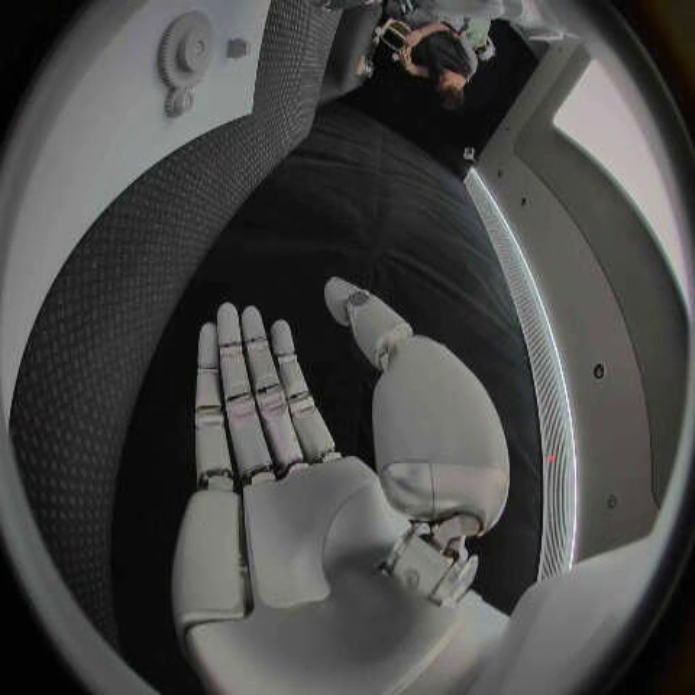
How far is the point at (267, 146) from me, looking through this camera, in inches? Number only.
11.6
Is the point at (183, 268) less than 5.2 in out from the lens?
no
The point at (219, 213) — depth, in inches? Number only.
9.4
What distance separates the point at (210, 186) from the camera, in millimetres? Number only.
190
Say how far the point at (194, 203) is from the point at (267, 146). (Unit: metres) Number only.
0.220
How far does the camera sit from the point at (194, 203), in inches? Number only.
6.8
